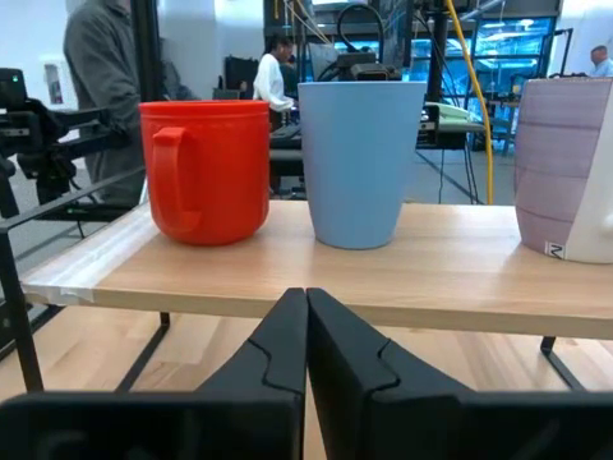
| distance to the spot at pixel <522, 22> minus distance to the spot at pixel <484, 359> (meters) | 4.32 |
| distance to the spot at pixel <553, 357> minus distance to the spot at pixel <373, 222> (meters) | 0.15 |
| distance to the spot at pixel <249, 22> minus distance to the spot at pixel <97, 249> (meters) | 4.44 |
